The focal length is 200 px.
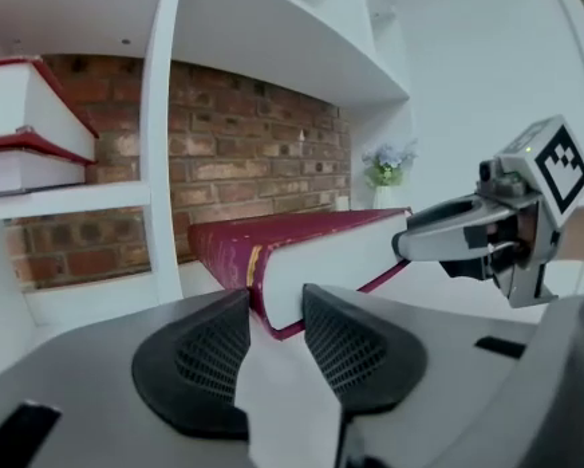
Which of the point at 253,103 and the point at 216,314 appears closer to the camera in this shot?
the point at 216,314

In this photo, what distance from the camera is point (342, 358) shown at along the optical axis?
0.301 feet

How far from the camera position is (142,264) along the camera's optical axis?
15.46 inches

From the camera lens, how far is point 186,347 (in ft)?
0.222

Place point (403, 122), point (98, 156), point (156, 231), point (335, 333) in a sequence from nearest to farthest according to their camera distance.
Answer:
point (335, 333) → point (156, 231) → point (98, 156) → point (403, 122)

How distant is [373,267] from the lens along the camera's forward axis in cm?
15.6

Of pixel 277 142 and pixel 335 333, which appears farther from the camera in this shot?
pixel 277 142

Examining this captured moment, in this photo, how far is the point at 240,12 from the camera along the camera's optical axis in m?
0.175

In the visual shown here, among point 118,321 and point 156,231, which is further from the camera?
point 156,231

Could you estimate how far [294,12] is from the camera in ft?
0.606

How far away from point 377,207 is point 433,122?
13.10 inches

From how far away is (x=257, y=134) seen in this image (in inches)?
20.07

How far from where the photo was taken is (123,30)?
13.5 cm

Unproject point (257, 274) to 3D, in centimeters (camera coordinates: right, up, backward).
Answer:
(-1.8, -2.2, -11.0)

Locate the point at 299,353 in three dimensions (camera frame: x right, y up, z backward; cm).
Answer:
(1.3, -17.9, -29.1)

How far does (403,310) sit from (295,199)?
60.0 centimetres

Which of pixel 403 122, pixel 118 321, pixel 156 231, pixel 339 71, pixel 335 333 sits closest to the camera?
pixel 118 321

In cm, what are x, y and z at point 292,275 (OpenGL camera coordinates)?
(0.0, -2.4, -12.0)

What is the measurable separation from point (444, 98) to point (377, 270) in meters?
0.676

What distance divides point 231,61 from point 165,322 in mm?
458

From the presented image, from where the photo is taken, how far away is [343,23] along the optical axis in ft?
1.050

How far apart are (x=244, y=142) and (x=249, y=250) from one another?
1.515ft

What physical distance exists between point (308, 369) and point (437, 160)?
0.664 m
